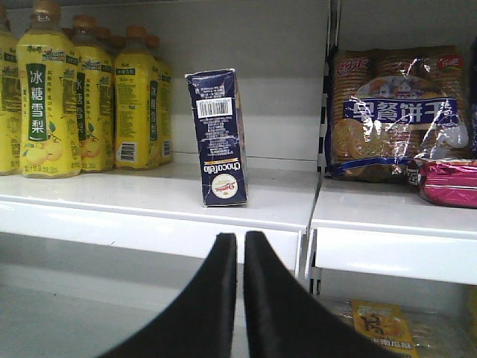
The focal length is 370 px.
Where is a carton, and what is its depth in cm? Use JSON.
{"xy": [212, 89], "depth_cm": 32.0}
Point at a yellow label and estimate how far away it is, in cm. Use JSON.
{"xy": [45, 52], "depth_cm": 43.6}
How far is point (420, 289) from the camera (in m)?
0.598
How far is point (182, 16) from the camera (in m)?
0.634
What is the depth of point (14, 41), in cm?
48.4
